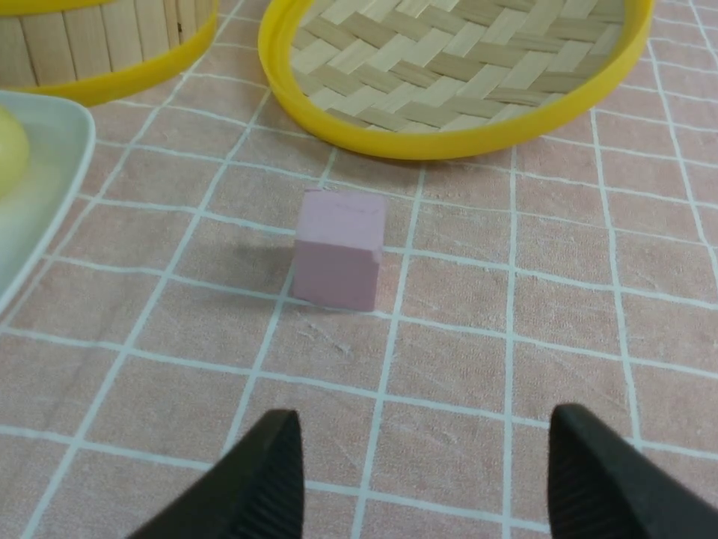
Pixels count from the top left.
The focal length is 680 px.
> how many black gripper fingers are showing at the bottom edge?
two
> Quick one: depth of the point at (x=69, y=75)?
0.36 m.
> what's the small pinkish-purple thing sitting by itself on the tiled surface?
a cube-shaped block
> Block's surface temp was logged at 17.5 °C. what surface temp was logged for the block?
17.5 °C
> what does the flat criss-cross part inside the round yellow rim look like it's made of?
woven bamboo strips
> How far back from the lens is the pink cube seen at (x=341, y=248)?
0.26 m.
